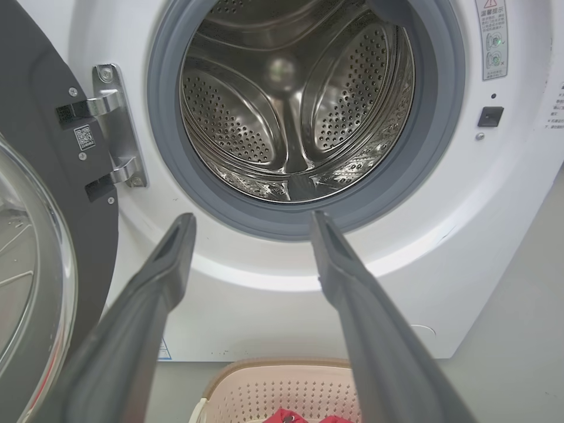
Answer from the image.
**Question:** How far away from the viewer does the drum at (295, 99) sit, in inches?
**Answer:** ~26.8 inches.

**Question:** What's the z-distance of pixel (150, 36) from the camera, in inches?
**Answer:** ~10.5 inches.

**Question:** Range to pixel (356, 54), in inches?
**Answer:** ~25.5 inches.

